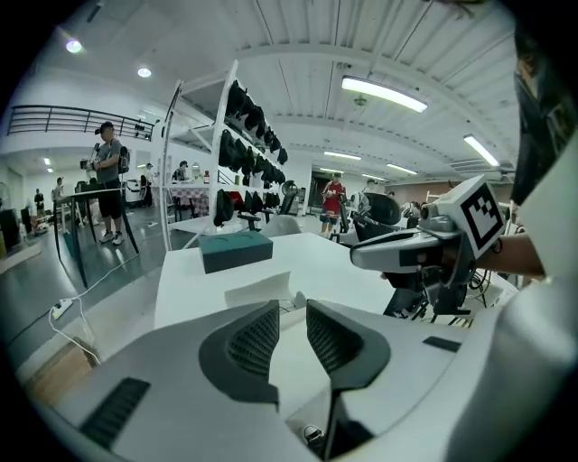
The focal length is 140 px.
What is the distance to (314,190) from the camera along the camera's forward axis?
15.434ft

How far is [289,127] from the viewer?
308.7 centimetres

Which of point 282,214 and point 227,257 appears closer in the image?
point 227,257

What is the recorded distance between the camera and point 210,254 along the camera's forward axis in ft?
1.164

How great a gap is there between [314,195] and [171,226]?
14.575 ft

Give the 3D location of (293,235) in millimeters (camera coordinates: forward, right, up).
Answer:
(831, 12, -15)

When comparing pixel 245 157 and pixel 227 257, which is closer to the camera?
pixel 227 257

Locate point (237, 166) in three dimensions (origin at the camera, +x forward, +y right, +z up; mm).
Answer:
(992, -434, 534)

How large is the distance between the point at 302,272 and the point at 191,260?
1.288 feet

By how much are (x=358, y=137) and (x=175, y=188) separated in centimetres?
408.6

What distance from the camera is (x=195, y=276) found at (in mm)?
341

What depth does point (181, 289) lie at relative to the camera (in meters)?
0.282

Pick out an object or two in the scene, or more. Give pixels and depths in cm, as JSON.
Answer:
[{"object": "case", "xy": [260, 291], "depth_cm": 30.9}]

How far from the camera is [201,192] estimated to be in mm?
2185

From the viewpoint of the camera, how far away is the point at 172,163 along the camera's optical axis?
3732mm

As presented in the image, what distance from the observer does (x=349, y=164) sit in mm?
4263

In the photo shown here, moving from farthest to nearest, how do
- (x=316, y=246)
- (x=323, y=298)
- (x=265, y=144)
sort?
(x=265, y=144) > (x=316, y=246) > (x=323, y=298)

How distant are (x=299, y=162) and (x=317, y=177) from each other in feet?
2.634
